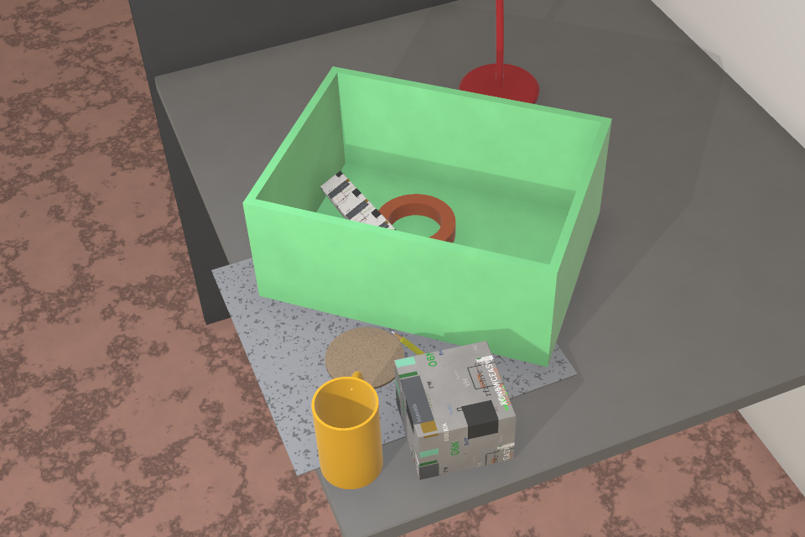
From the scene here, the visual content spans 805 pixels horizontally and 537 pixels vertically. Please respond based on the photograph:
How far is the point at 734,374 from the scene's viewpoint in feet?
4.576

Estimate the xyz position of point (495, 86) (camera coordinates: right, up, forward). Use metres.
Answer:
(0.149, 0.292, 1.793)

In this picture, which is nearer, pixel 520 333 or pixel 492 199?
pixel 520 333

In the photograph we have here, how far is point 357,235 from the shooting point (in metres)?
1.358

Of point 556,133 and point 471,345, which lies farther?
point 556,133

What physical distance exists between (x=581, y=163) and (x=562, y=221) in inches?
3.77

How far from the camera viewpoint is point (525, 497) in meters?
2.005

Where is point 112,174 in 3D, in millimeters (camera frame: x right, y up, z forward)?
(-690, 225, 2660)

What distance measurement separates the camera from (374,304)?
144.0cm

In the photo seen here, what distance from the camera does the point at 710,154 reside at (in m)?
1.688

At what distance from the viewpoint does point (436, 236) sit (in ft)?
5.058

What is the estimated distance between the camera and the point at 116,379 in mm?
2222

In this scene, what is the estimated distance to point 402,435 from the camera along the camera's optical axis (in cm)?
134.4

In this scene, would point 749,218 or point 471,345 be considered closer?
point 471,345

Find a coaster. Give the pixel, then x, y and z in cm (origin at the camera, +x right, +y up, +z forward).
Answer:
[365, 355], at (-4.8, -11.1, 142.7)

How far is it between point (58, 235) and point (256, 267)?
1.203 metres

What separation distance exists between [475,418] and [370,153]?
546 millimetres

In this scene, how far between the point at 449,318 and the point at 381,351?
9.9 cm
